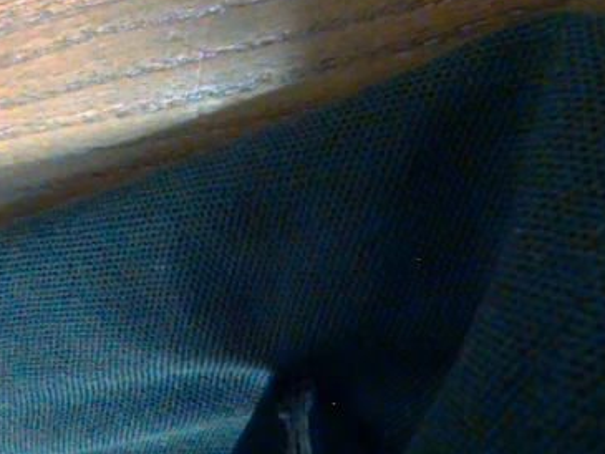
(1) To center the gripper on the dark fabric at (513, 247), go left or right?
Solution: Right
